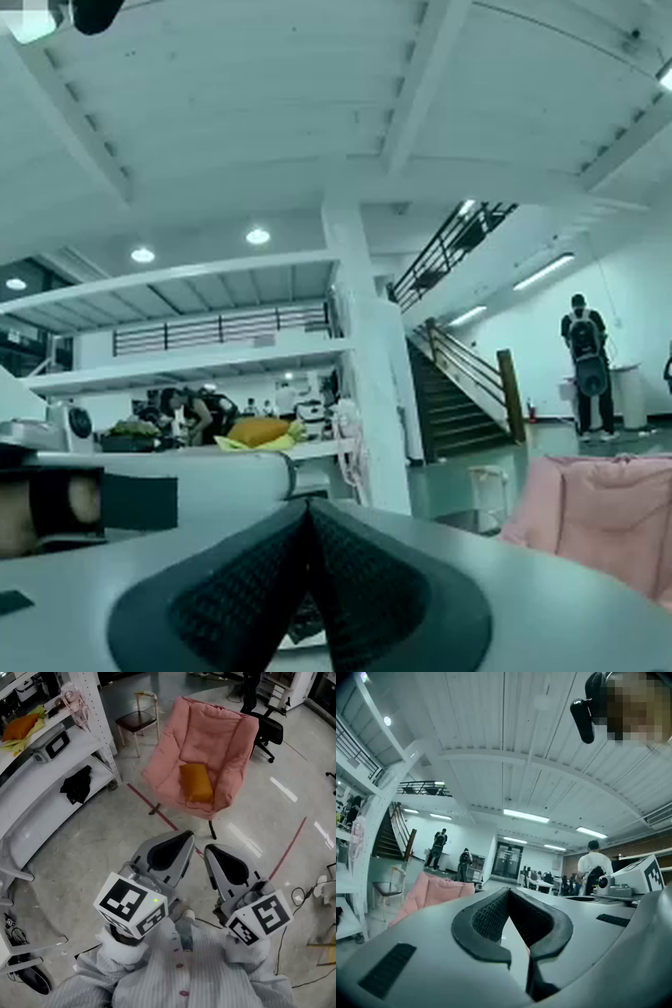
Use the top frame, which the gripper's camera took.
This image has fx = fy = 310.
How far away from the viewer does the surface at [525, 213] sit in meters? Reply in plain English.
From the viewpoint of this photo, the surface at [525, 213] is 3.17 meters away.
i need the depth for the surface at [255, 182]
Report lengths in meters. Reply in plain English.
The camera sees the surface at [255, 182] at a depth of 2.10 meters.
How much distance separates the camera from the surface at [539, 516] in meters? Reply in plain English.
Judging by eye, the surface at [539, 516] is 0.85 meters from the camera.
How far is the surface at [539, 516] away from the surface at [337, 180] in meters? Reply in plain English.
A string stretched from the surface at [539, 516] to the surface at [337, 180] would measure 2.22 meters.
